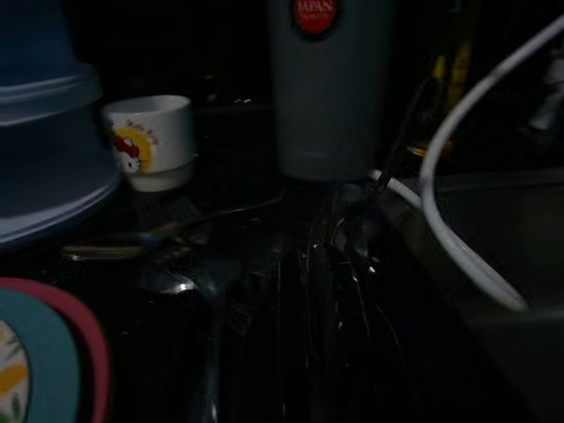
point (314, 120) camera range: 329mm
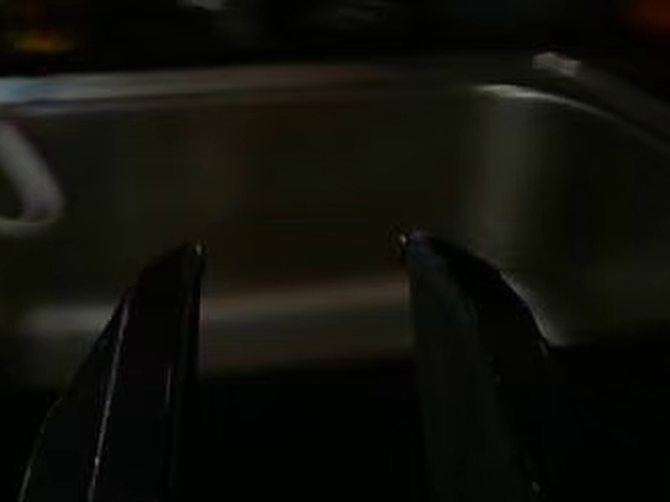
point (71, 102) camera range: 572mm
